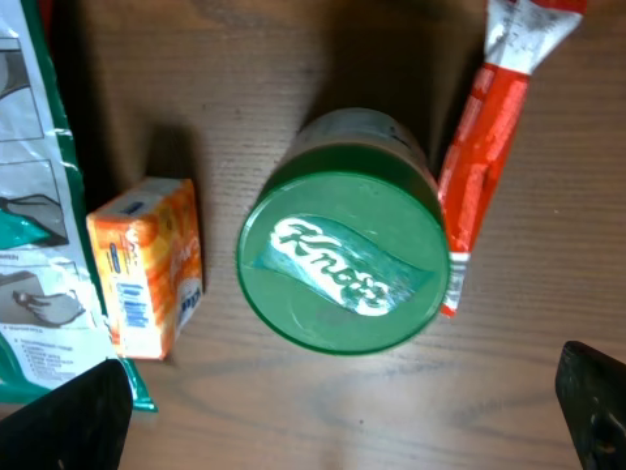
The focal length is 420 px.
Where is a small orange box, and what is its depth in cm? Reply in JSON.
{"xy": [144, 226], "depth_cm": 17.2}
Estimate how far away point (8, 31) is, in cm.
15.6
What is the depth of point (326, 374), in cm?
26.4
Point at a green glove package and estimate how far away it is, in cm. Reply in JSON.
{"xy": [13, 320], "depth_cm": 21.1}
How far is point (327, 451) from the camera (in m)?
0.298
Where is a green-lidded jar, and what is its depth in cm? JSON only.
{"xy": [343, 252], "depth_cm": 12.4}
